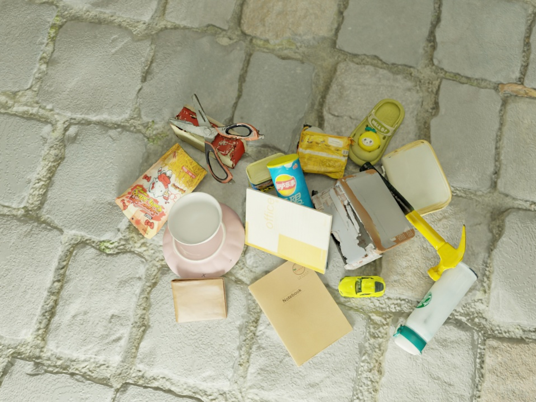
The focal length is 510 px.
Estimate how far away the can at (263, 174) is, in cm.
117.4
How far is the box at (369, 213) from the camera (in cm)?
109.7
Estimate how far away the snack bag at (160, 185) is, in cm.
118.7
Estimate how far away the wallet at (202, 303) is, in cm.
111.9
